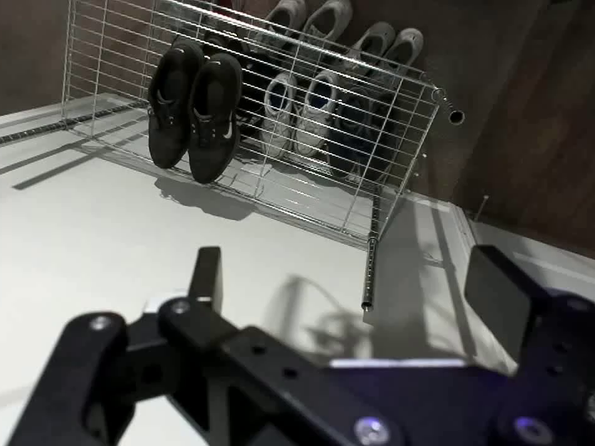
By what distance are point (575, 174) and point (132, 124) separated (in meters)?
0.856

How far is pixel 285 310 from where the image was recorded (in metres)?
0.525

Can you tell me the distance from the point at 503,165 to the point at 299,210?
0.434 meters

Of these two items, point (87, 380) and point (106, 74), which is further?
point (106, 74)

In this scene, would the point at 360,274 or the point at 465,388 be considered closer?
the point at 465,388

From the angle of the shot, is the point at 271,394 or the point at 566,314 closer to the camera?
the point at 271,394

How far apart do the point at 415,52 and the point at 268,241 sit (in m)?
0.449

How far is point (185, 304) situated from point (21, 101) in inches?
42.15

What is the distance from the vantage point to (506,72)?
85.4cm

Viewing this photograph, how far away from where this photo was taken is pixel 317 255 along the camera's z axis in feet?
2.127

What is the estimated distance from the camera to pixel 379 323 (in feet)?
1.825

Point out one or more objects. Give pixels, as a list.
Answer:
- wire rack (297, 204)

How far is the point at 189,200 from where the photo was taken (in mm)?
679

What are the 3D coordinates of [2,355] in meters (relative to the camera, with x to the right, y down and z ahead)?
(-0.242, 0.109, 0.356)

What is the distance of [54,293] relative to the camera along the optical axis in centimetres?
43.3

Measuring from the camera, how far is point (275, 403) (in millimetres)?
79

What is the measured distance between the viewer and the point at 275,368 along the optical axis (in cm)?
8.7

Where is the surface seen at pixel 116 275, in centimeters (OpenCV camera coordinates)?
(-19.8, 5.8, 48.3)
